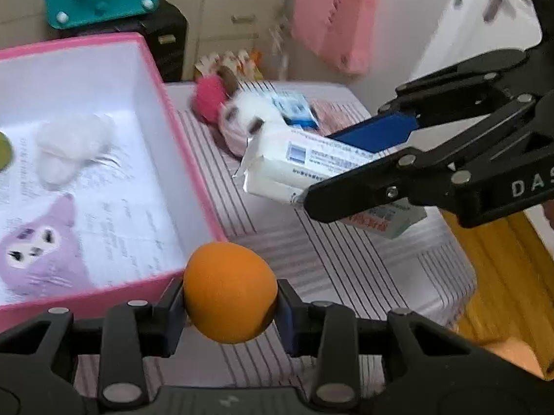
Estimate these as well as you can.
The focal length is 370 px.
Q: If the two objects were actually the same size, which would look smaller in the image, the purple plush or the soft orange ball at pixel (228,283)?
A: the purple plush
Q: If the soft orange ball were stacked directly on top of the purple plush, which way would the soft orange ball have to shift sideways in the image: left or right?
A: left
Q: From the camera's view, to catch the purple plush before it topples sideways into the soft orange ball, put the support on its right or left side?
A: right
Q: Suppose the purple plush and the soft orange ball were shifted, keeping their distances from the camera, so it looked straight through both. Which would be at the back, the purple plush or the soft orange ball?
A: the purple plush
